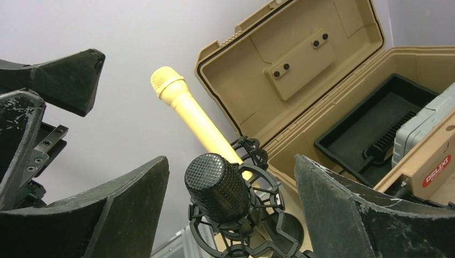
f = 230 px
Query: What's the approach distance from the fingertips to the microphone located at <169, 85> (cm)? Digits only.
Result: 20.1
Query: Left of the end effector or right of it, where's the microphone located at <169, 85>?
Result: left
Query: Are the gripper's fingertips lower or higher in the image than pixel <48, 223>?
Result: higher
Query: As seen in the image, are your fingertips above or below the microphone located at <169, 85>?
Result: below
